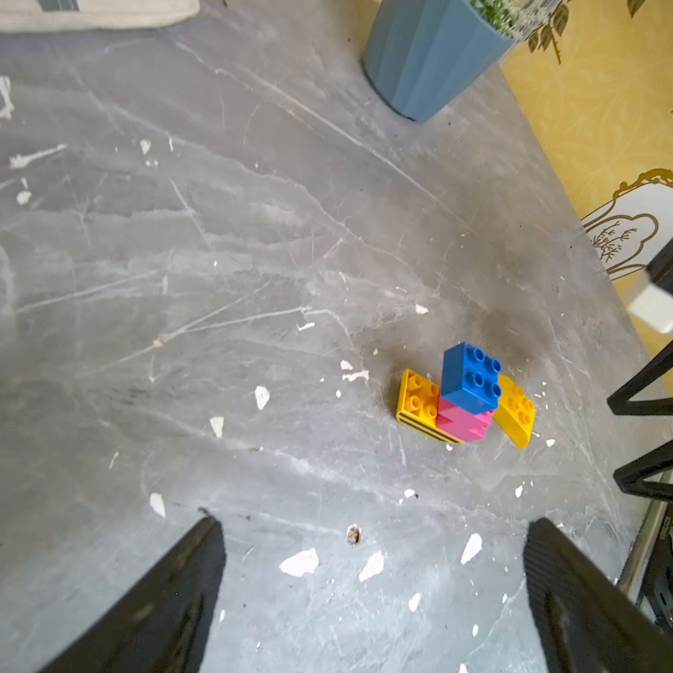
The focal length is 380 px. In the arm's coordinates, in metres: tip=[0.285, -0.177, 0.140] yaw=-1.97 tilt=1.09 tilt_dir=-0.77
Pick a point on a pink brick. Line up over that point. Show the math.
Pink brick: pixel (468, 426)
Going straight down, the gripper lands at: (222, 543)
Gap right in the picture ≈ 0.142 m
Gap up in the picture ≈ 0.067 m
Picture right, in the arm's axes = (cos(yaw), sin(yaw)) = (cos(-1.97), sin(-1.97)) = (-0.389, -0.921)
Picture up, in the arm's axes = (-sin(yaw), cos(yaw)) = (0.921, -0.389)
Move = gap right * picture right + gap up * picture up = 0.142 * (-0.389, -0.921) + 0.067 * (0.921, -0.389) = (0.006, -0.157) m
Goal = tip + move = (0.285, -0.177) + (0.006, -0.157) = (0.291, -0.334) m
Length of the move = sqrt(0.006^2 + (-0.157)^2) = 0.157 m
Lined up before moving (within 0.02 m)? 0.157 >= 0.02, so no
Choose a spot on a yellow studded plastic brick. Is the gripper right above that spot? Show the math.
Yellow studded plastic brick: pixel (517, 412)
Going straight down, the gripper lands at: (222, 543)
Gap right in the picture ≈ 0.230 m
Gap up in the picture ≈ 0.096 m
Picture right, in the arm's axes = (cos(yaw), sin(yaw)) = (cos(-1.97), sin(-1.97)) = (-0.389, -0.921)
Picture up, in the arm's axes = (-sin(yaw), cos(yaw)) = (0.921, -0.389)
Move = gap right * picture right + gap up * picture up = 0.230 * (-0.389, -0.921) + 0.096 * (0.921, -0.389) = (-0.001, -0.249) m
Goal = tip + move = (0.285, -0.177) + (-0.001, -0.249) = (0.284, -0.426) m
Length of the move = sqrt((-0.001)^2 + (-0.249)^2) = 0.249 m
Lined up (within 0.02 m)? 0.249 >= 0.02, so no
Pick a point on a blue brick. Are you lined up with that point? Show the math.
Blue brick: pixel (472, 391)
Going straight down, the gripper lands at: (222, 543)
Gap right in the picture ≈ 0.110 m
Gap up in the picture ≈ 0.074 m
Picture right, in the arm's axes = (cos(yaw), sin(yaw)) = (cos(-1.97), sin(-1.97)) = (-0.389, -0.921)
Picture up, in the arm's axes = (-sin(yaw), cos(yaw)) = (0.921, -0.389)
Move = gap right * picture right + gap up * picture up = 0.110 * (-0.389, -0.921) + 0.074 * (0.921, -0.389) = (0.025, -0.130) m
Goal = tip + move = (0.285, -0.177) + (0.025, -0.130) = (0.310, -0.307) m
Length of the move = sqrt(0.025^2 + (-0.130)^2) = 0.132 m
Lined up (within 0.02 m)? 0.132 >= 0.02, so no
